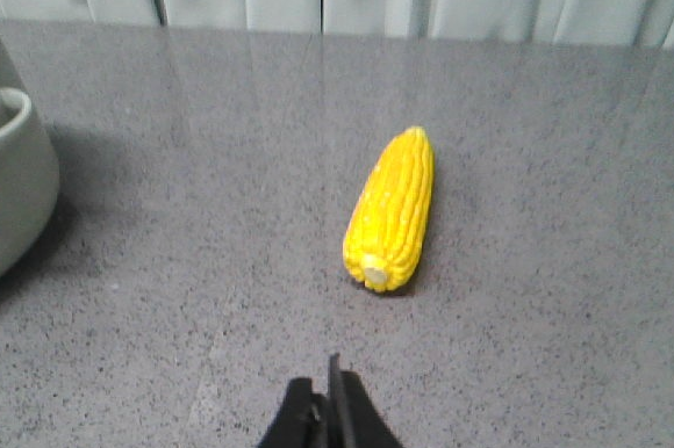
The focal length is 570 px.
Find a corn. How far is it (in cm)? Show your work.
Pixel: (386, 229)
Opposite edges: (360, 196), (426, 218)
Span in pixels = sqrt((426 - 360)^2 + (218 - 196)^2) = 70 px
True span ≈ 4.9 cm
Depth = focal length * true span / span in pixels = 570 * 4.9 / 70 = 39.9 cm
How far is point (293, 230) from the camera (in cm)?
43.9
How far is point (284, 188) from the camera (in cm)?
47.5
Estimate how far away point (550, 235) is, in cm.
43.1
